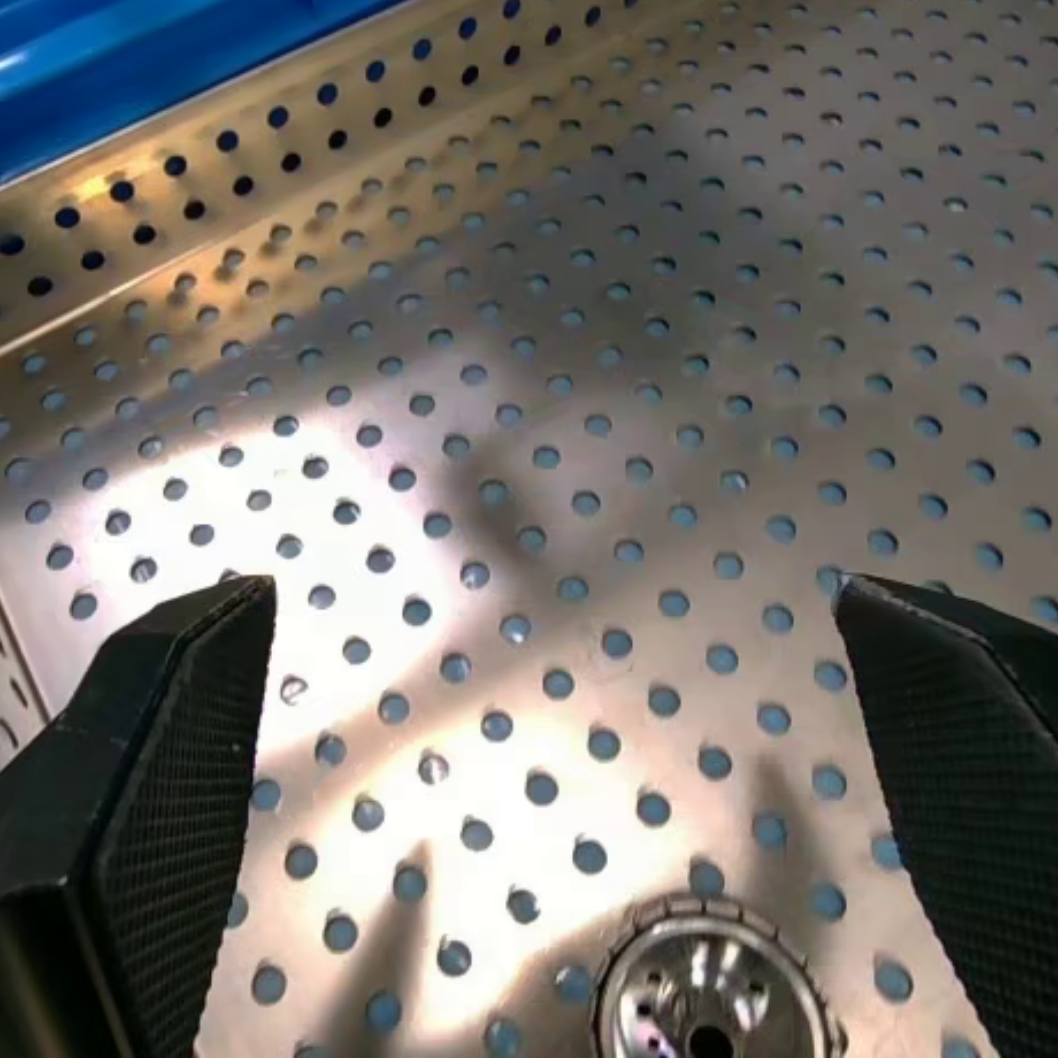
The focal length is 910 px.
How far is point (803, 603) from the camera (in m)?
0.185
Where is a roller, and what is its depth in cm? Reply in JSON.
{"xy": [711, 1020], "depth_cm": 13.6}
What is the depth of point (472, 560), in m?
0.196
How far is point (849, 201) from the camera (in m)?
0.236
